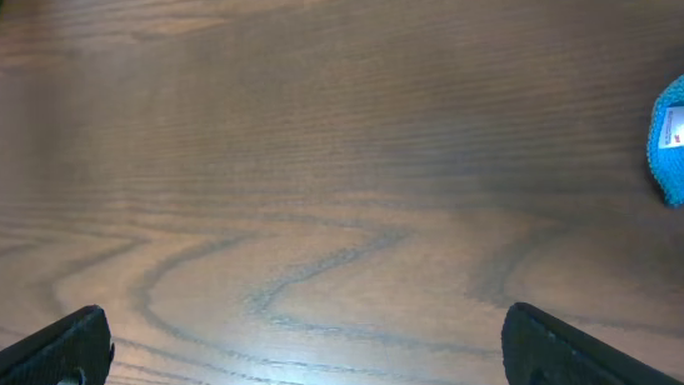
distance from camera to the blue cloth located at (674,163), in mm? 203 millimeters.
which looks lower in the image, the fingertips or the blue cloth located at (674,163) The fingertips.
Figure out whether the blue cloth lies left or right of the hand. Right.
